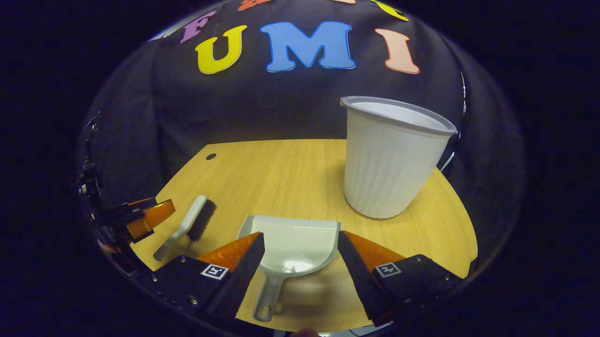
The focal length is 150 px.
(1) distance camera the spot at (286, 222)
A. 295 mm
B. 149 mm
C. 38 mm
D. 75 mm
Solution: A
(2) If I drew a straight line from the spot at (242, 168) to the spot at (245, 272), how long would it be?
A. 1337 mm
B. 927 mm
C. 644 mm
D. 447 mm
Solution: D
(3) camera to the spot at (348, 220) distance pls
A. 170 mm
B. 98 mm
C. 56 mm
D. 296 mm
Solution: D
(4) How far away does the spot at (393, 120) sit from the point where this was shot?
A. 146 mm
B. 463 mm
C. 260 mm
Solution: A
(5) Estimate depth: the spot at (245, 272).
A. 78 mm
B. 45 mm
C. 15 mm
D. 26 mm
Solution: A
